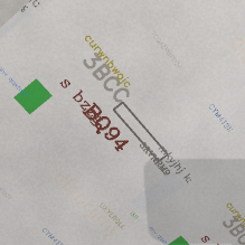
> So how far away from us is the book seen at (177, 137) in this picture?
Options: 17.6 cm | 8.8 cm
17.6 cm
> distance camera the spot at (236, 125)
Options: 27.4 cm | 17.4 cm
17.4 cm
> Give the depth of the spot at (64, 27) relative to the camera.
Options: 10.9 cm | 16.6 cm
16.6 cm
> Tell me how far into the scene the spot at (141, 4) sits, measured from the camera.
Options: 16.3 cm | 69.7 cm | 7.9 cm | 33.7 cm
16.3 cm
